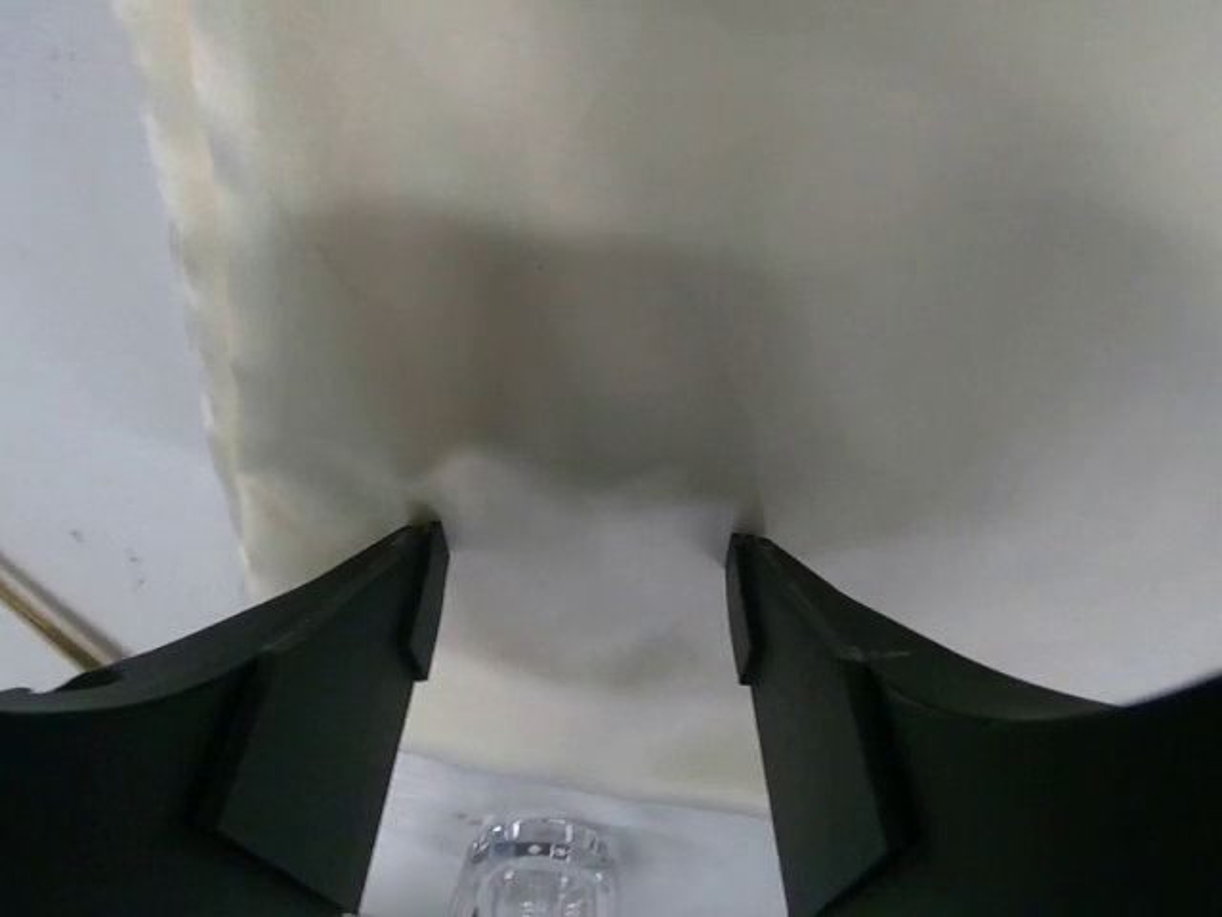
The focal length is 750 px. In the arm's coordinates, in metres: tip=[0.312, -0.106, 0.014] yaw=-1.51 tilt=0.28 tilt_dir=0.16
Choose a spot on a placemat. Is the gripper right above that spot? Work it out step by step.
Placemat: pixel (631, 230)
Spot straight below the gripper: (580, 547)
Gap right in the picture ≈ 0.009 m
Gap up in the picture ≈ 0.064 m
Picture right, in the arm's axes = (cos(yaw), sin(yaw)) = (cos(-1.51), sin(-1.51)) = (0.061, -0.998)
Picture up, in the arm's axes = (-sin(yaw), cos(yaw)) = (0.998, 0.061)
Move = gap right × picture right + gap up × picture up = 0.009 × (0.061, -0.998) + 0.064 × (0.998, 0.061) = (0.064, -0.005) m
Target = tip + move = (0.312, -0.106) + (0.064, -0.005) = (0.376, -0.111) m
Distance to move = √(0.064² + (-0.005)²) = 0.064 m
Lined up (within 0.02 m)? 0.064 ≥ 0.02, so no
